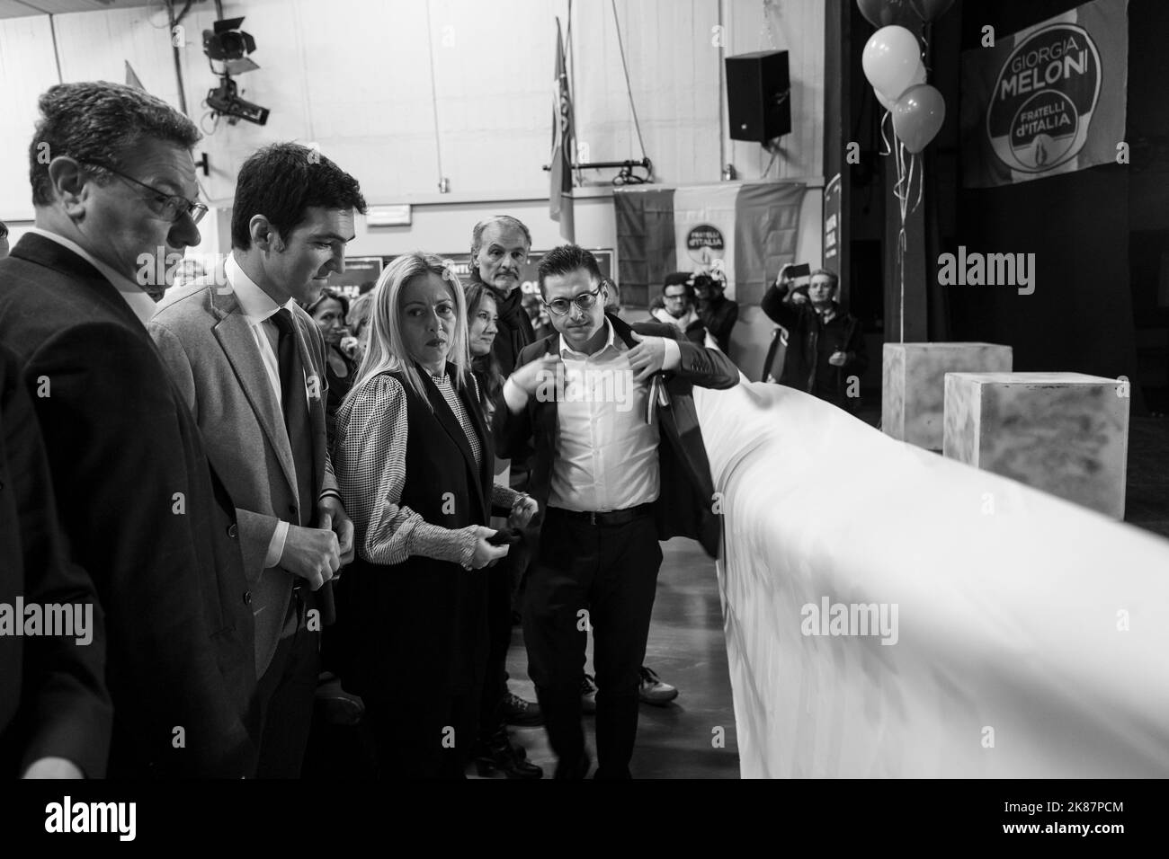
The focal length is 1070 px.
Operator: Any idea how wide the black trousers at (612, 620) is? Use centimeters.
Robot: I'd put it at 35.1cm.
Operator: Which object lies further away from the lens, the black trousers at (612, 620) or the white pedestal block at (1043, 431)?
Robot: It's the white pedestal block.
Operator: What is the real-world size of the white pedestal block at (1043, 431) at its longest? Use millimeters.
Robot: Estimated 688mm.
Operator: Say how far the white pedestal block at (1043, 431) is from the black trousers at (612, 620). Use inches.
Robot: It's about 74.1in.
